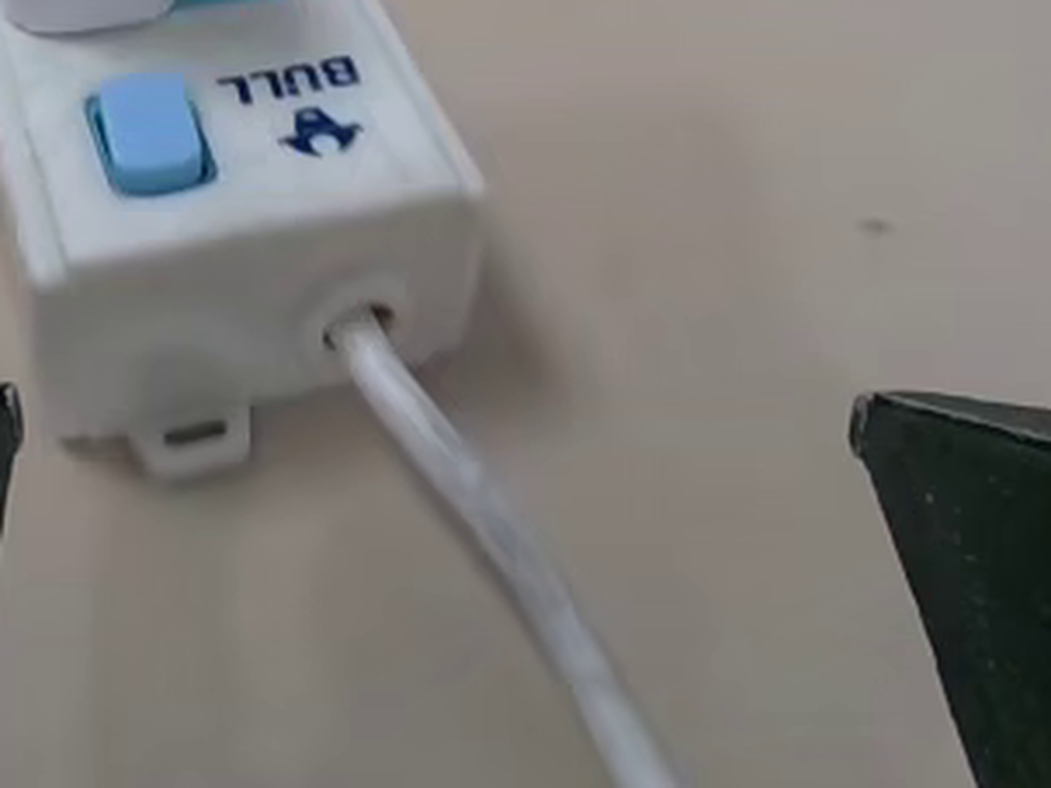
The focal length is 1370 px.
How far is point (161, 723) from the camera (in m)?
0.156
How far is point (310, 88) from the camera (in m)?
0.177
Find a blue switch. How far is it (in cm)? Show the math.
Pixel: (147, 130)
Edge pixels: (102, 150), (197, 118)
Size in pixels = √((197 - 102)² + (150 - 118)²) = 100 px
True size ≈ 1.2 cm
Distance = focal length · true size / size in pixels = 1370 · 1.2 / 100 = 16.4 cm
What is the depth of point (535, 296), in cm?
20.0
